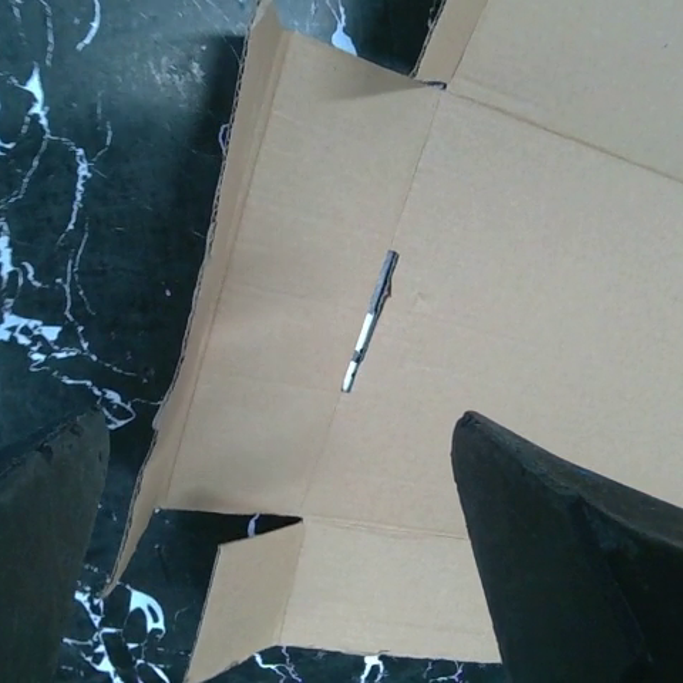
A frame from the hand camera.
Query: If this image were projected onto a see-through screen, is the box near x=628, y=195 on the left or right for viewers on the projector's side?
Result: right
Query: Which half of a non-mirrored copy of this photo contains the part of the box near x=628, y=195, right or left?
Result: right
